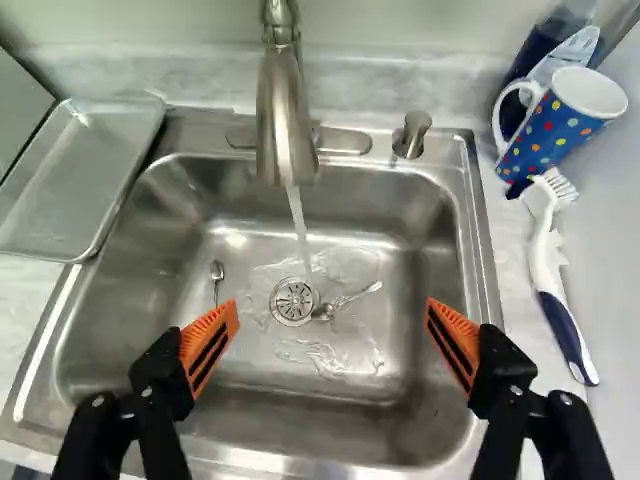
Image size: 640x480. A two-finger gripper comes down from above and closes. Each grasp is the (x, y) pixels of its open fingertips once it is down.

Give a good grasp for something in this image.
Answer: [[391, 125], [435, 143]]

